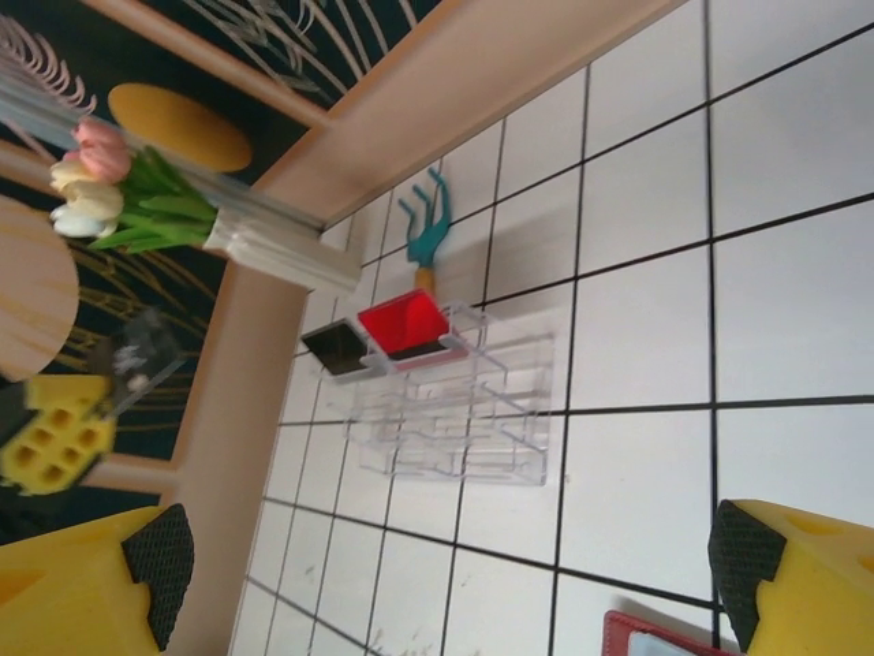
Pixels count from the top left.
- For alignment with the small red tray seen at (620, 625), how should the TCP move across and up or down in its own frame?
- Right 9.8 centimetres and down 20.1 centimetres.
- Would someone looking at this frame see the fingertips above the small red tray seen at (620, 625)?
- Yes.
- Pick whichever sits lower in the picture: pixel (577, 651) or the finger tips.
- Pixel (577, 651).
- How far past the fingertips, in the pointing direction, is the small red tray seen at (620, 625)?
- 12.3 centimetres.
